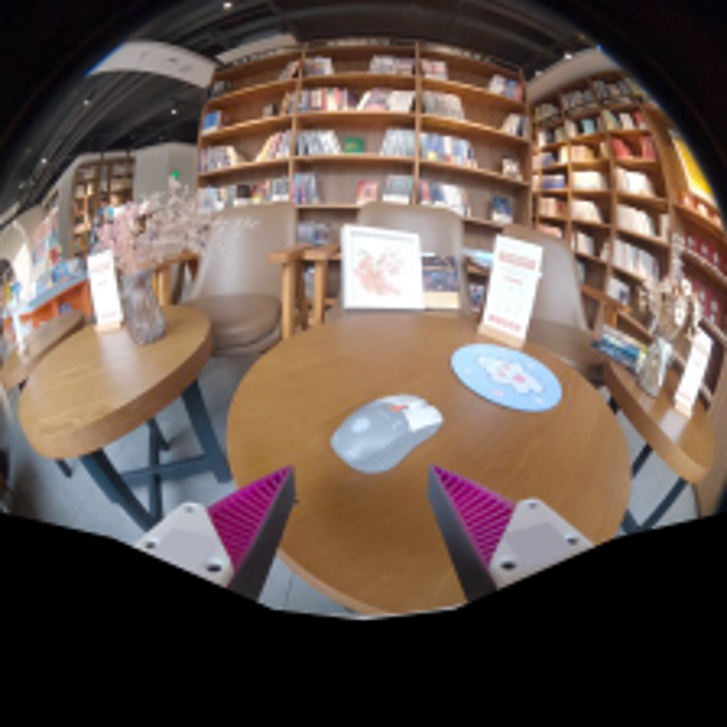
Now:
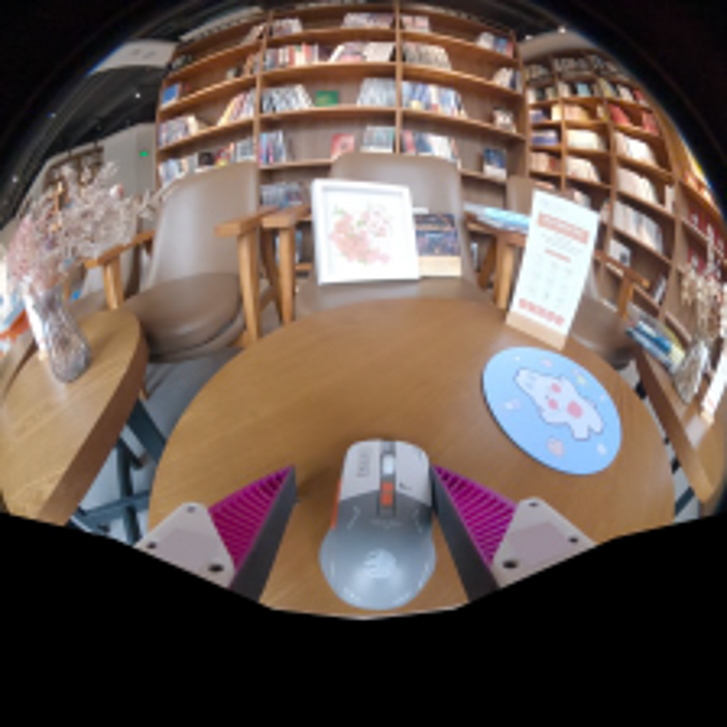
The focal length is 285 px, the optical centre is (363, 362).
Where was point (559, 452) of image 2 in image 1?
[501, 396]
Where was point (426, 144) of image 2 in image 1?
[440, 193]
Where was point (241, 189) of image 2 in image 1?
[283, 225]
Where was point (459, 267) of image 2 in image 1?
[457, 301]
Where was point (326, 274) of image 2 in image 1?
[350, 300]
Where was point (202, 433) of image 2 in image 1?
[271, 369]
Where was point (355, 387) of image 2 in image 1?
[369, 355]
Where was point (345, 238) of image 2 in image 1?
[366, 273]
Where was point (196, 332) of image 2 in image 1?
[243, 334]
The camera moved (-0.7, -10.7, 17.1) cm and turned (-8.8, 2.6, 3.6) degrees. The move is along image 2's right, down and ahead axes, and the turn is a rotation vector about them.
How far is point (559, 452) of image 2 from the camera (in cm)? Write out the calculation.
Same point in image 1: (501, 396)
Lens distortion: too large to triangulate
Depth ≈ 21.3 cm
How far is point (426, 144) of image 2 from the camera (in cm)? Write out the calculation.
Same point in image 1: (440, 193)
Lens distortion: too large to triangulate
Depth ≈ 130.3 cm
